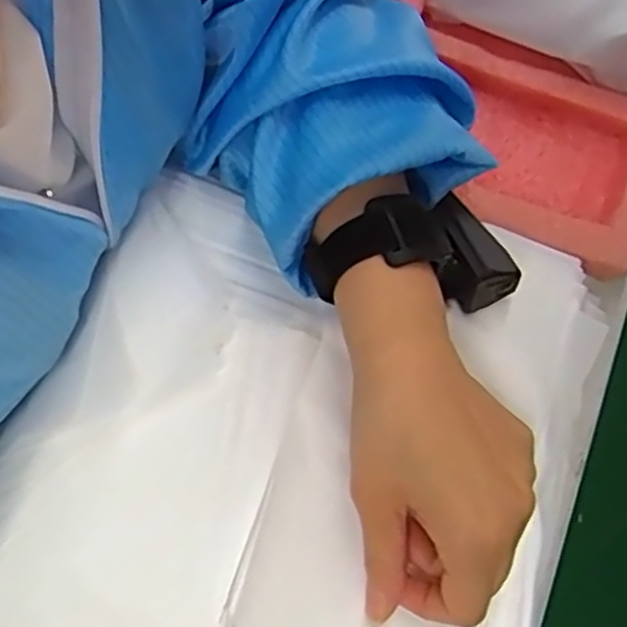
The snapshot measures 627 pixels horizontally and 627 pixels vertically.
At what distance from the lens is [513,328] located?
36.5cm

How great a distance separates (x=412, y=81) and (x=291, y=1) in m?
0.070

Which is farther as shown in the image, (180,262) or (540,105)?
(540,105)

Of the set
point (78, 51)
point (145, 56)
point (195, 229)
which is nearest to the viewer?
point (78, 51)

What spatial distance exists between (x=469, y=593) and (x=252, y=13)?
0.886 feet

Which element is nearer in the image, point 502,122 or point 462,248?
point 462,248

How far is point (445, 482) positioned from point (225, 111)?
204 mm

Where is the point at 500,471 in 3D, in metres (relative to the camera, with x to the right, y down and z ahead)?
(0.078, 0.065, 0.305)

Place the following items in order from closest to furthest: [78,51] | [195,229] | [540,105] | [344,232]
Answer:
[78,51], [344,232], [195,229], [540,105]

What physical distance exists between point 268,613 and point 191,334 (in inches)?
5.14

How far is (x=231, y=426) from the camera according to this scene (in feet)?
1.120

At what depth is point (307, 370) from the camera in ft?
1.152

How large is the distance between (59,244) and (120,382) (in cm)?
7.6

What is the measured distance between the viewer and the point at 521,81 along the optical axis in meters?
0.405

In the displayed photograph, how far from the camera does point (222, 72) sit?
337 millimetres

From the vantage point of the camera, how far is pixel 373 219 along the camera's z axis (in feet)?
1.051

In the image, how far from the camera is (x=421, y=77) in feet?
1.101

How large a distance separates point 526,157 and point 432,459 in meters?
0.205

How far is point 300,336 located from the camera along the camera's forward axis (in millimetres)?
356

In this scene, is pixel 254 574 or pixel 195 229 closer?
pixel 254 574

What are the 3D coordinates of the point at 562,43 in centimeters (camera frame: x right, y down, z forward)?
(13.6, -14.7, 38.0)

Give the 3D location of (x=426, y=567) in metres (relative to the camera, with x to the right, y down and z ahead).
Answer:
(0.051, 0.115, 0.335)

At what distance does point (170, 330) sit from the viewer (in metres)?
0.348
